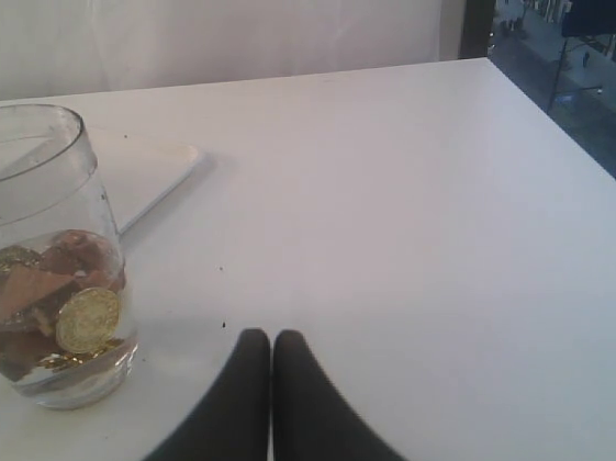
- Q: fingertip offset to the cup at pixel [14, 225] in gripper frame?
- 10.1 centimetres to the left, 0.2 centimetres up and 11.0 centimetres forward
